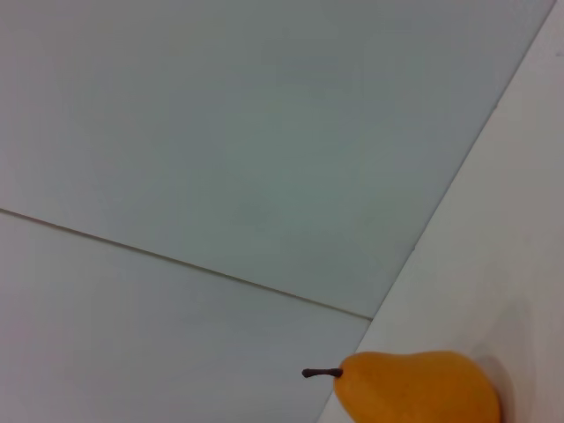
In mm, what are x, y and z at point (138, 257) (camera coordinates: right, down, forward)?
(-124, 37, 445)

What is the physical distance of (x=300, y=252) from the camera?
44.4 centimetres

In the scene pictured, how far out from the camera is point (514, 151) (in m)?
0.342

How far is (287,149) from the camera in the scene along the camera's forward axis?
0.395 m

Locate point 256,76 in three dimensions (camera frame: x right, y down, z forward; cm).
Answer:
(-2.2, -9.4, 36.7)

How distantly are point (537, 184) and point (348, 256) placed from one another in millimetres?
175

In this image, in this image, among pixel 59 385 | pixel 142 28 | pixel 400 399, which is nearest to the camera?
pixel 400 399

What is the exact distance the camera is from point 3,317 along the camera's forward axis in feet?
1.606

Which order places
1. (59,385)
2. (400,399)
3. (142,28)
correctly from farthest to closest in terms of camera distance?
1. (59,385)
2. (142,28)
3. (400,399)

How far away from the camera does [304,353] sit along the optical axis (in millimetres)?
510

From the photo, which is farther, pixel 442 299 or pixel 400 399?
pixel 442 299

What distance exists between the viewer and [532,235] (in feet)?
0.965

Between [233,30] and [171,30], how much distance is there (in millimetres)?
40

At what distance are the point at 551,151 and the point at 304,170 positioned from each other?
0.169 m

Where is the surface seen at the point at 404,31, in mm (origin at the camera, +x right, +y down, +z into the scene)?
(76, -119, 350)

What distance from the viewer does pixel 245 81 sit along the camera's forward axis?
368 mm

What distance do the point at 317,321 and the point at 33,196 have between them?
0.259 meters

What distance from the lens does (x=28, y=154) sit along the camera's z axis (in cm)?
39.8

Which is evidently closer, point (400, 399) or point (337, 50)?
point (400, 399)

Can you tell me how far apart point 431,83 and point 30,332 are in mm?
413

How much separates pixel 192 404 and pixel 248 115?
1.070 ft

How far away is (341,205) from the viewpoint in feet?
1.378

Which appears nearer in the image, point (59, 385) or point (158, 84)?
point (158, 84)
